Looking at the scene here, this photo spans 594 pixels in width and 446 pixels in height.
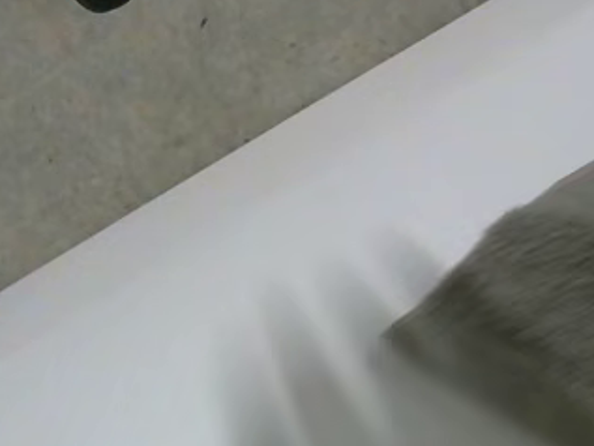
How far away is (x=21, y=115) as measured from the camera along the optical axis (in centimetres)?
57.9

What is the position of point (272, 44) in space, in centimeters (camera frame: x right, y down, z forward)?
(-1.9, -14.5, 59.8)

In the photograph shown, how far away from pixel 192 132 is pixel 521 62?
0.274m

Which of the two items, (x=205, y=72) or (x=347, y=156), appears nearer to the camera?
(x=347, y=156)

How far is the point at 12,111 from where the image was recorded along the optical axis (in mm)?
576

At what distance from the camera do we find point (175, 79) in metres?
0.592

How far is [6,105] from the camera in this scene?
1.886 ft

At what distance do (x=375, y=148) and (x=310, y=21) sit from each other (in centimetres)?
18.4

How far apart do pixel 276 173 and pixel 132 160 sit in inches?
5.75

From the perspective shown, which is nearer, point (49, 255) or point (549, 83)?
point (549, 83)

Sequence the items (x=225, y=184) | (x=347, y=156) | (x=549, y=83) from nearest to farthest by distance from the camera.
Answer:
(x=549, y=83) → (x=347, y=156) → (x=225, y=184)

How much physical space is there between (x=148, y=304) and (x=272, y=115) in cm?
23.6

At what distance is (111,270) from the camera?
1.694ft

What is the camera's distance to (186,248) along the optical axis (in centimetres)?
47.9

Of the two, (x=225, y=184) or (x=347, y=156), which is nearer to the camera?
(x=347, y=156)

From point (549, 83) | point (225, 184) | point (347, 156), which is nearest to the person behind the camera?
point (549, 83)

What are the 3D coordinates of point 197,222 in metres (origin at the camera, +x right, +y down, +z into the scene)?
(-0.066, -0.001, 0.512)

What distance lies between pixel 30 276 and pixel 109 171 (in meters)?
0.101

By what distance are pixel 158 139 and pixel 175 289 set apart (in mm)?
206

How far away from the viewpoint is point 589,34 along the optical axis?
43.9 cm

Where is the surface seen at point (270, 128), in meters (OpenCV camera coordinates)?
(-0.021, -0.079, 0.616)

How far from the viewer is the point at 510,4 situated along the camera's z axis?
57.5cm

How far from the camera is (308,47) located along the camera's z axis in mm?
604
